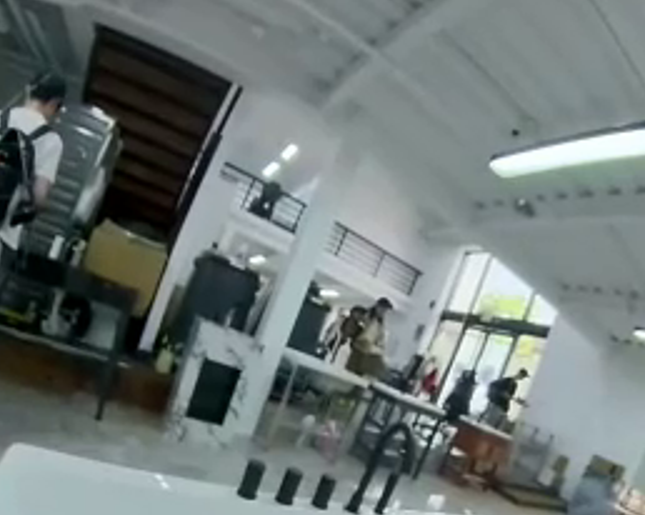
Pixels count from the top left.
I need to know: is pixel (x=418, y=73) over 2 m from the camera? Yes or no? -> Yes.
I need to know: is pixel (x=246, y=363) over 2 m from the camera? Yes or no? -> Yes.
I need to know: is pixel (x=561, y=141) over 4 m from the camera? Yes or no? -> No.
